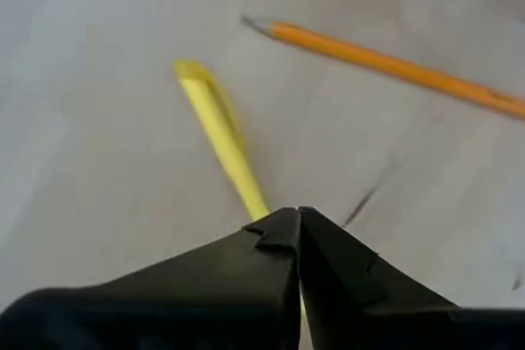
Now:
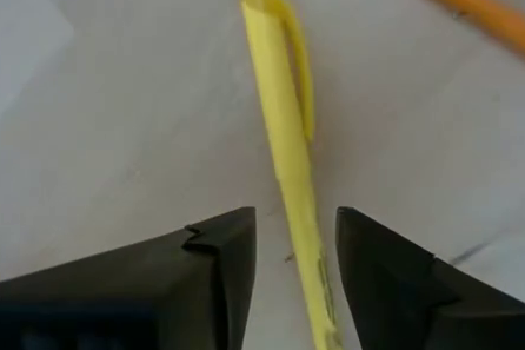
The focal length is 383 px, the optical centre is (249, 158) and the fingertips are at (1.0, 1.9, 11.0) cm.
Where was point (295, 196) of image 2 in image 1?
[242, 185]
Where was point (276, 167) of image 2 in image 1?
[225, 171]
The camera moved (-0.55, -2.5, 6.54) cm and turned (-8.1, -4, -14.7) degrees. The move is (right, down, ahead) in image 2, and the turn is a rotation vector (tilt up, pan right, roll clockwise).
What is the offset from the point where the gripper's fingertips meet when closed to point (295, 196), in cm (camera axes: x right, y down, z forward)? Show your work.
In image 1: (242, 185)
Lens distortion: small
Without the rotation = (242, 185) rotated by (8.1, 4, 14.7) degrees = (269, 132)
Shift in y = 132 − 196 = -64 px
Pixels from centre = 132 − 158 = -26 px
Depth = (focal length × move down − pixels from centre × move ahead) ÷ shift = (383 × (-2.5) − (-26) × 6.54) ÷ (-64) = (-957.5 − (-170.04)) ÷ (-64) = -787.46 ÷ (-64) = 12.3 cm
Right of the camera = (x − centre x) × depth ÷ focal length = (295 − 249) × 12.3 ÷ 383 = 1.5 cm
Down from the camera = (y − centre y) × depth ÷ focal length = (196 − 158) × 12.3 ÷ 383 = 1.2 cm
From the fingertips = (right, down, depth) − fingertips = (1.5, 1.2, 12.3) − (1.0, 1.9, 11.0) = (0.5, -0.7, 1.3) cm
Between the fingers? maybe
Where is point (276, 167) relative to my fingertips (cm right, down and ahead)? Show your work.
In image 1: (225, 171)
Lens distortion: small
Without the rotation = (225, 171) rotated by (8.1, 4, 14.7) degrees = (256, 114)
Shift in y = 114 − 167 = -53 px
Pixels from centre = 114 − 158 = -44 px
Depth = (focal length × move down − pixels from centre × move ahead) ÷ shift = (383 × (-2.5) − (-44) × 6.54) ÷ (-53) = (-957.5 − (-287.76)) ÷ (-53) = -669.74 ÷ (-53) = 12.6 cm
Right of the camera = (x − centre x) × depth ÷ focal length = (276 − 249) × 12.6 ÷ 383 = 0.9 cm
Down from the camera = (y − centre y) × depth ÷ focal length = (167 − 158) × 12.6 ÷ 383 = 0.3 cm
From the fingertips = (right, down, depth) − fingertips = (0.9, 0.3, 12.6) − (1.0, 1.9, 11.0) = (-0.1, -1.6, 1.6) cm
Between the fingers? no
